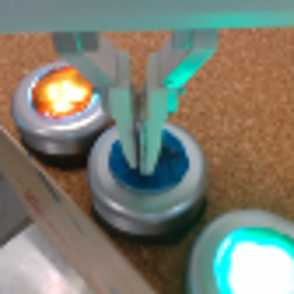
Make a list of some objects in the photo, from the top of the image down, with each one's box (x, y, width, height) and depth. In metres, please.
round silver push light: [10, 60, 98, 94], 0.224 m
round silver push light: [88, 122, 118, 116], 0.190 m
cardboard box: [0, 126, 158, 168], 0.333 m
round silver push light: [186, 210, 108, 84], 0.172 m

